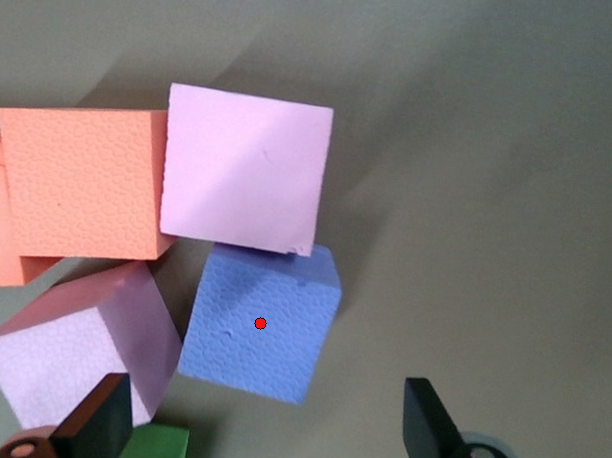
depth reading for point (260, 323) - 8 inches
